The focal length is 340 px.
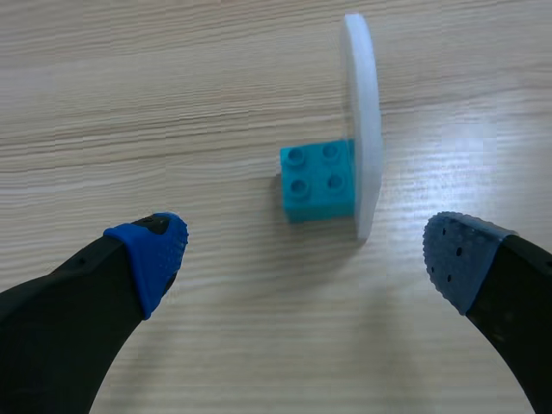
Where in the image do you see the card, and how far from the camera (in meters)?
(366,129), 0.094 meters

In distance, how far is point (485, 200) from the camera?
173 mm

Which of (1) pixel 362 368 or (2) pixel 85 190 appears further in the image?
(2) pixel 85 190

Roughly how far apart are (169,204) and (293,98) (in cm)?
10.1

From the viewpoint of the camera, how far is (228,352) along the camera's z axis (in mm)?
165

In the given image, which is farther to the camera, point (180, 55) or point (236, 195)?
point (180, 55)

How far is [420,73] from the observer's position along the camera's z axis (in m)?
0.21

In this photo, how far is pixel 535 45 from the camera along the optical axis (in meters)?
0.20

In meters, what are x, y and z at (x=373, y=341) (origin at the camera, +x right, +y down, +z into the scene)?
(0.044, 0.060, 0.158)

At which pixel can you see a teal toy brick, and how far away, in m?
(318, 180), 0.152 m

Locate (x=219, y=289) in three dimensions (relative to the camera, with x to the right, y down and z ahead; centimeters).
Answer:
(-3.1, 4.0, 17.7)

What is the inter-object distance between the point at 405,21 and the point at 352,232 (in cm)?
15.2

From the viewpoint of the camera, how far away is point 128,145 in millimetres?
219

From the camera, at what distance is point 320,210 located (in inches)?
6.24

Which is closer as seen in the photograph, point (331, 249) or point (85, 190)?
point (331, 249)

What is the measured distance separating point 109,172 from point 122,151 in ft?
0.05

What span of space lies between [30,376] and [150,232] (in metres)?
0.04

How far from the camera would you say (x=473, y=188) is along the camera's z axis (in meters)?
0.18

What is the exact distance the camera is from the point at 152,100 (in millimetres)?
230
